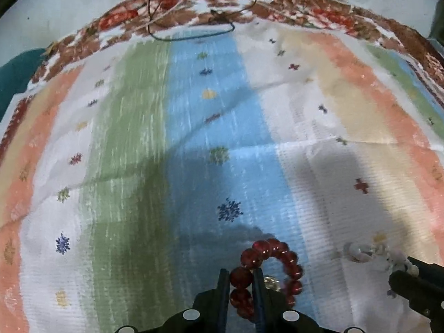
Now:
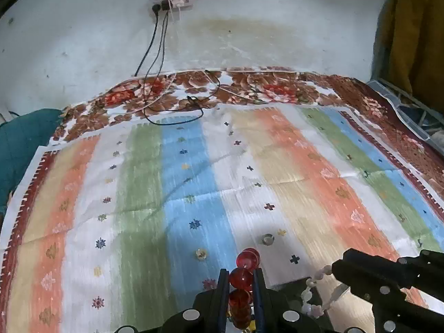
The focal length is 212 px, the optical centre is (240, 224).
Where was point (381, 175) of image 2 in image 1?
out of view
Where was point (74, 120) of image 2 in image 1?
[57, 54]
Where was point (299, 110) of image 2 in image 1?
[363, 45]
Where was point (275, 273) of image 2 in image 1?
[366, 315]
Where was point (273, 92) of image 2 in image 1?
[327, 19]
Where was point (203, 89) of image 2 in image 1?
[233, 4]
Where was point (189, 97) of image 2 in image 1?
[213, 11]
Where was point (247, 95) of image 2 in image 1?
[294, 15]
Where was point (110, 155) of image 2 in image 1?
[91, 86]
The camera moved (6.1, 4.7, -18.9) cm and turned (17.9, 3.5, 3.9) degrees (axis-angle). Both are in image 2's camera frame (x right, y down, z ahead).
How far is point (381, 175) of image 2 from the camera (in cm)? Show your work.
Same point in image 1: out of view, so can't triangulate
Depth ≈ 50.9 cm
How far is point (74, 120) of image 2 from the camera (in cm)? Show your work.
Same point in image 1: (57, 54)
Lens distortion: too large to triangulate
Depth ≈ 58.4 cm
